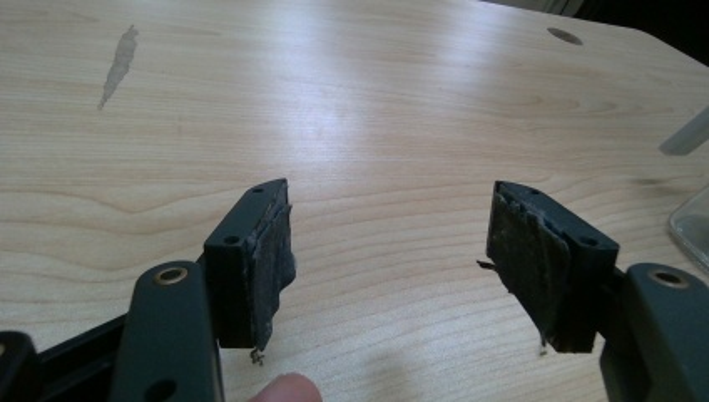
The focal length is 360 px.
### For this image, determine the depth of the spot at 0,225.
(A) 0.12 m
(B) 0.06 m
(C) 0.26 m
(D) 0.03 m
A

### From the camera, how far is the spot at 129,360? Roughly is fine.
0.05 m

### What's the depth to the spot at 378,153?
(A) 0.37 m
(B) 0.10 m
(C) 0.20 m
C

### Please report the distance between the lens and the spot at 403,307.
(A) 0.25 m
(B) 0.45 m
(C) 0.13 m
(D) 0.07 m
C

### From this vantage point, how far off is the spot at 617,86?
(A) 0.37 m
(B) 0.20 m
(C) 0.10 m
A

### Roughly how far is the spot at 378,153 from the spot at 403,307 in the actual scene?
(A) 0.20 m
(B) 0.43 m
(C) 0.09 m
C

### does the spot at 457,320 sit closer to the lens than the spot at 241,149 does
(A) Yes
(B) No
A

